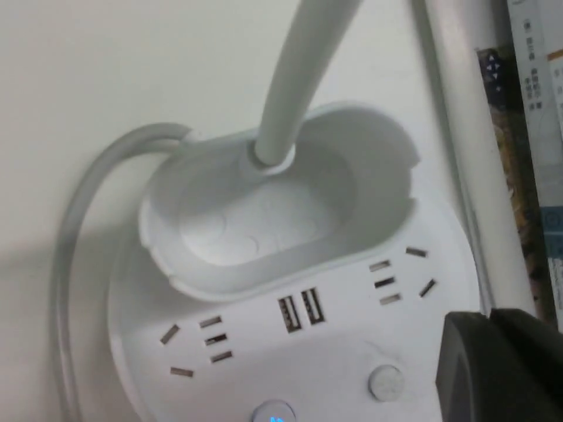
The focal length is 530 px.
(1) Where along the depth axis is the plain button seen at 385,381, counting from the camera?
Solution: 0.19 m
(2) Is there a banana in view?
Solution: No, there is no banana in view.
(3) Please compute the straight-line distance between the plain button seen at 385,381 and the cup-shaped holder seen at 270,206.
Solution: 0.08 m
(4) Tell me the distance from the viewpoint to the point at 465,306.
Solution: 0.20 m
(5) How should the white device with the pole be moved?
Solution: Gently, minding its cord.
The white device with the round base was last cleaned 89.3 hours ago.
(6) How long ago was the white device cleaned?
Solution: 89.3 hours ago
(7) Depth estimate for the cup-shaped holder seen at 270,206, please.
Solution: 0.19 m
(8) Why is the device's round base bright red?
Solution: The round base is actually white, not red.
